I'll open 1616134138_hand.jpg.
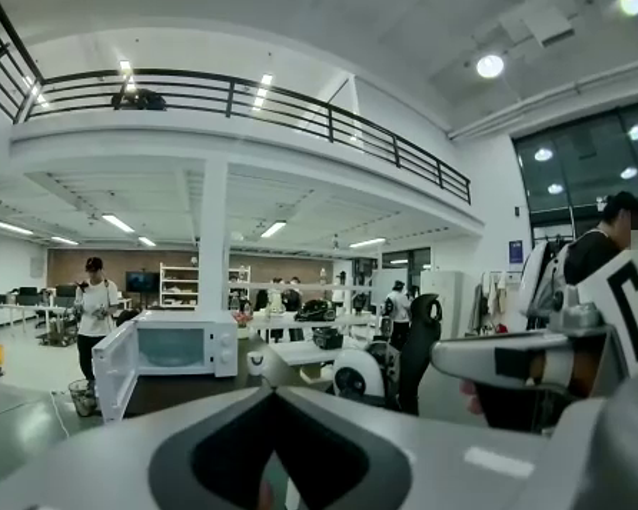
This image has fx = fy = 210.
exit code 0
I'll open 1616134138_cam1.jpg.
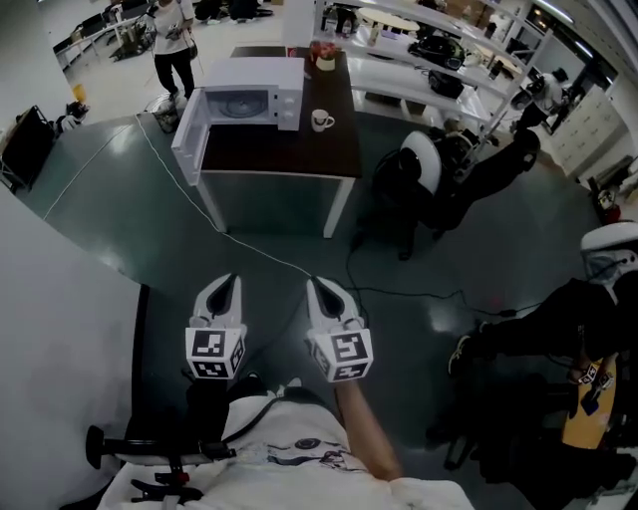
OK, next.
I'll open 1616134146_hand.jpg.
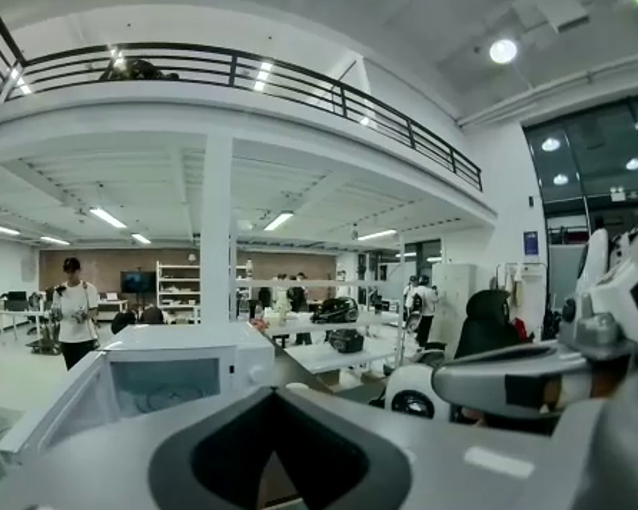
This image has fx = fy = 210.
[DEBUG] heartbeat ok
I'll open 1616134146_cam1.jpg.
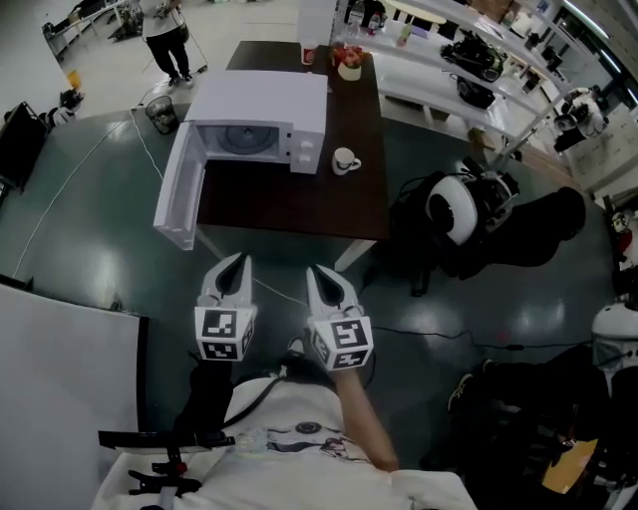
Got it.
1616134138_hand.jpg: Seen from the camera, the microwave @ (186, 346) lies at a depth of 0.72 meters.
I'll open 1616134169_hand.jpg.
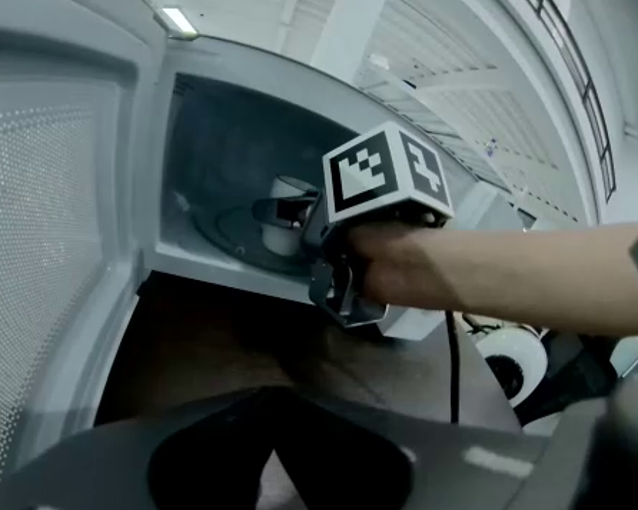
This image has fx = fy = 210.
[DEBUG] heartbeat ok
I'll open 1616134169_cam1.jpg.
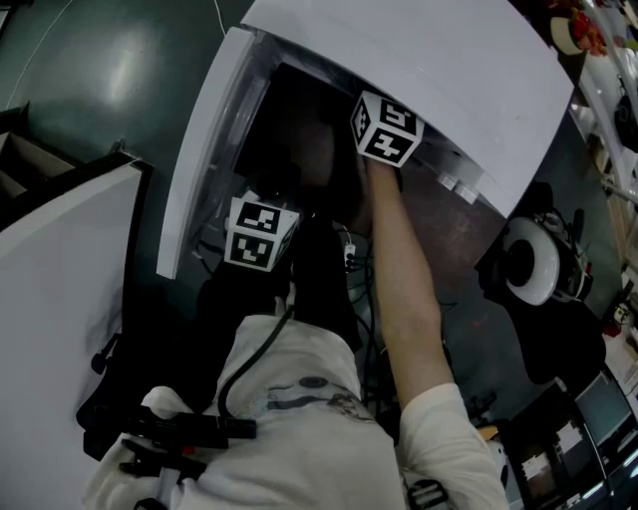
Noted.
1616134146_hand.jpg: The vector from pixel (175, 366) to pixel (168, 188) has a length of 3.06 meters.
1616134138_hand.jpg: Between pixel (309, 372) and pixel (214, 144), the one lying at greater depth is pixel (309, 372).
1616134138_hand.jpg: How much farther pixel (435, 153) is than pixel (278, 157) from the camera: 2.10 meters.
